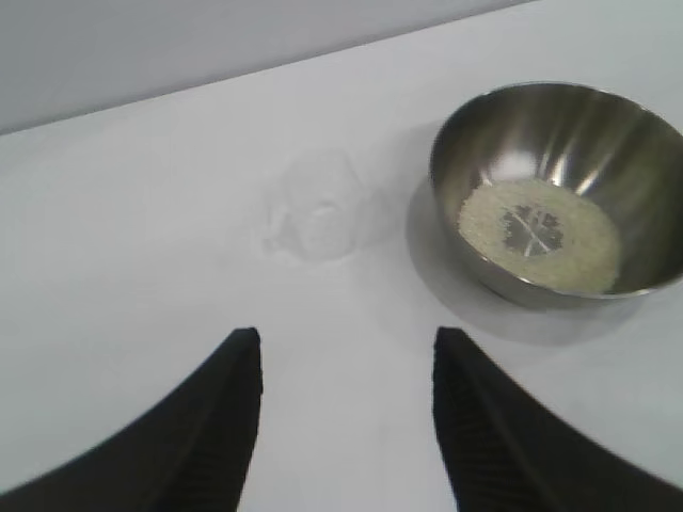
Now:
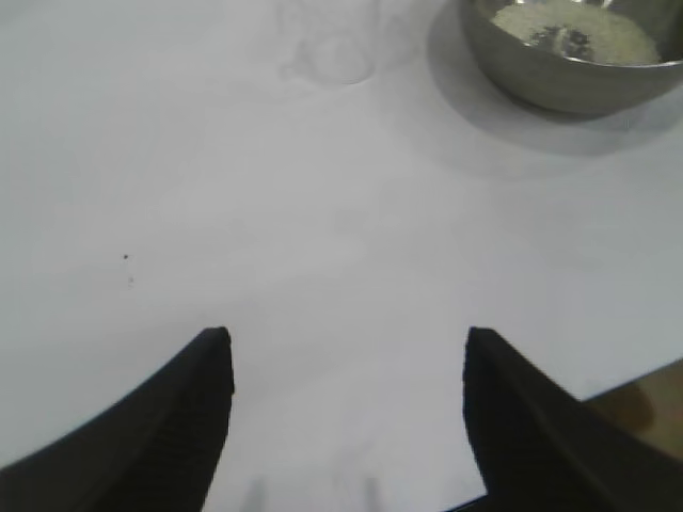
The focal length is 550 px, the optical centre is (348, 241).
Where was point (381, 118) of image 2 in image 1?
[361, 300]
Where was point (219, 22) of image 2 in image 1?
[208, 190]
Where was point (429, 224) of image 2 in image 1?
[405, 420]
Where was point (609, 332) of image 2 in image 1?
out of view
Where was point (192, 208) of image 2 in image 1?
hidden
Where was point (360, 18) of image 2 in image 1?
[342, 190]
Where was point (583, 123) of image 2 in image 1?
[551, 311]
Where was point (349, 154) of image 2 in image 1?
[329, 338]
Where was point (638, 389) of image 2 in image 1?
out of view
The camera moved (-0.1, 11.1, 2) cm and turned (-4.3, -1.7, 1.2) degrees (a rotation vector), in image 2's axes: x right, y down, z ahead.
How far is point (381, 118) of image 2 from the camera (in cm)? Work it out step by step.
In image 1: (361, 300)
Lens distortion: small
With the camera's turn undone = (361, 300) rotated by (4.3, 1.7, -1.2) degrees = (378, 258)
Parallax in y = 258 − 118 = 140 px
Pixels from centre = 258 − 241 = 17 px
Depth = (focal length × move down − pixels from centre × move ahead) / parallax = (550 × 11.1 − 17 × 2) / 140 = (6105 − 34) / 140 = 6071 / 140 = 43.4 cm
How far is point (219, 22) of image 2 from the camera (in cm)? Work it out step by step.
In image 1: (208, 190)
Lens distortion: small
With the camera's turn undone = (208, 190) rotated by (4.3, 1.7, -1.2) degrees = (223, 151)
Parallax in y = 151 − 22 = 129 px
Pixels from centre = 151 − 241 = -90 px
Depth = (focal length × move down − pixels from centre × move ahead) / parallax = (550 × 11.1 − (-90) × 2) / 129 = (6105 − (-180)) / 129 = 6285 / 129 = 48.7 cm
